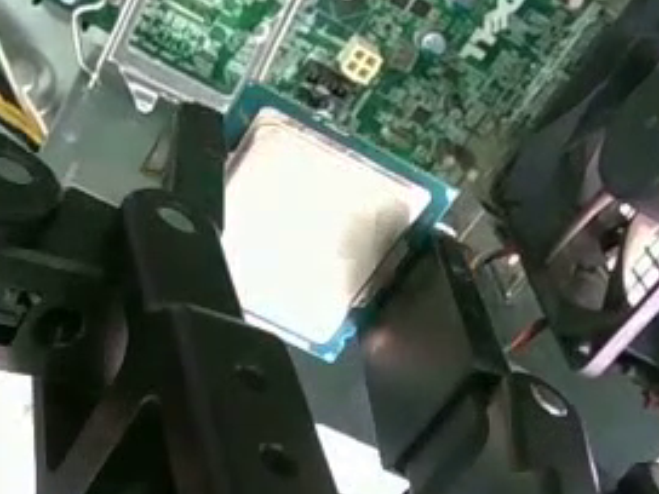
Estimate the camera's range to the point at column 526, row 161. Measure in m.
0.277
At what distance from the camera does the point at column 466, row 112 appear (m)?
0.331
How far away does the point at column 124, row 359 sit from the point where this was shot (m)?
0.095
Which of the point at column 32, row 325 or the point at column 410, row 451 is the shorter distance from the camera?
point at column 32, row 325
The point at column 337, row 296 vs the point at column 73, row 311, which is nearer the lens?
point at column 73, row 311
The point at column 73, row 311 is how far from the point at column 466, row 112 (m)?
0.241
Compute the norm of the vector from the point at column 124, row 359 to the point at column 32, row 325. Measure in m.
0.017
